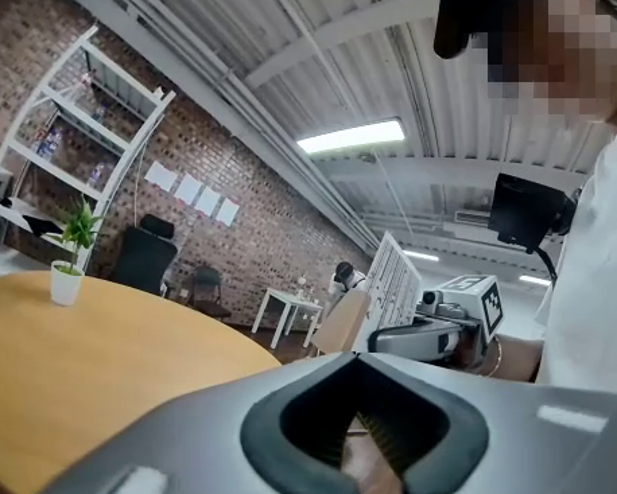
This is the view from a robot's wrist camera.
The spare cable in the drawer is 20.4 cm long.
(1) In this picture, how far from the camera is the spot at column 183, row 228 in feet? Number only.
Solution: 7.7
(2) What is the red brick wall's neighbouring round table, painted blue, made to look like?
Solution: It isn't blue; it looks like light wood.
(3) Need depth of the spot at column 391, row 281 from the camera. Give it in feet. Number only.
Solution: 0.7
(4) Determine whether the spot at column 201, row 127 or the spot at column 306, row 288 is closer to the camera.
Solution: spot at column 201, row 127
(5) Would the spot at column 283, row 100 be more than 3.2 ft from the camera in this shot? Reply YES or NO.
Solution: YES
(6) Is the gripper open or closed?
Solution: The gripper's dark fingers are touching at the tips, so it looks closed.
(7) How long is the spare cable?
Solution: 20.4 cm
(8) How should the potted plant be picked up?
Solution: Grip the pot gently, keeping it upright.
